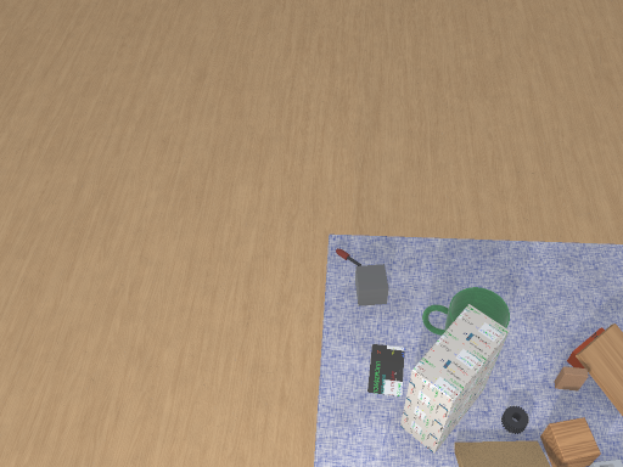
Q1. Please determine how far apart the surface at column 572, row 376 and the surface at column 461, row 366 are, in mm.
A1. 250 mm

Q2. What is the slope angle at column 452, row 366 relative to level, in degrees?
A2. 0°

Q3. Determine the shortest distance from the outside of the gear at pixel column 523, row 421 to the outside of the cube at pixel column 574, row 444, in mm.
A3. 23 mm

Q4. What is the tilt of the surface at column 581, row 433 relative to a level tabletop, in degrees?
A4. 0°

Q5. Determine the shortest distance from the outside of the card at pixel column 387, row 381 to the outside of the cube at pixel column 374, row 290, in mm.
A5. 75 mm

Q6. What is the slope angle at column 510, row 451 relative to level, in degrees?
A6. 33°

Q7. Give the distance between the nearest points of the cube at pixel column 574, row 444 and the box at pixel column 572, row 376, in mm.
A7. 65 mm

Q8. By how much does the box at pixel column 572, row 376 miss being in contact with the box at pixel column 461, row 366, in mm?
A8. 113 mm

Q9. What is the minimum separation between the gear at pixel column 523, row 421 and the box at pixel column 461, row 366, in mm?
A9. 43 mm

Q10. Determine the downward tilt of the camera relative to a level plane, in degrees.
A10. 52°

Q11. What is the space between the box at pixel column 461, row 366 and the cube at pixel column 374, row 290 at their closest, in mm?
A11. 151 mm

